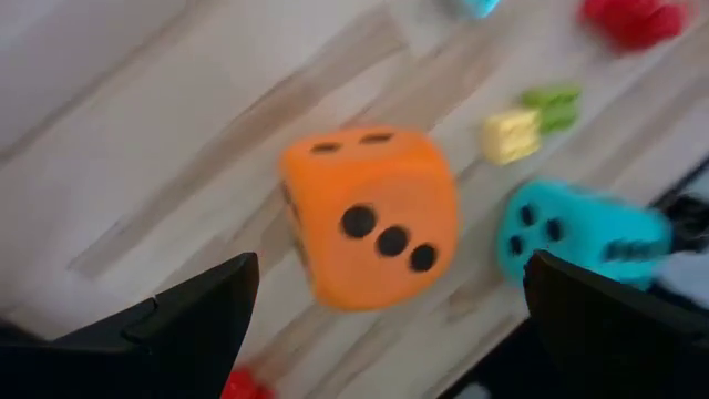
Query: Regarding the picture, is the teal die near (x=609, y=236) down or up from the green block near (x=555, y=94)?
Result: Down.
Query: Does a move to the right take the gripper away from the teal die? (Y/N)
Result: N.
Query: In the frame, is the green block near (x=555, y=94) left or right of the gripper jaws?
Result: Right.
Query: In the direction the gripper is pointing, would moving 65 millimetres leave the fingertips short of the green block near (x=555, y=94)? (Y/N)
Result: Y.
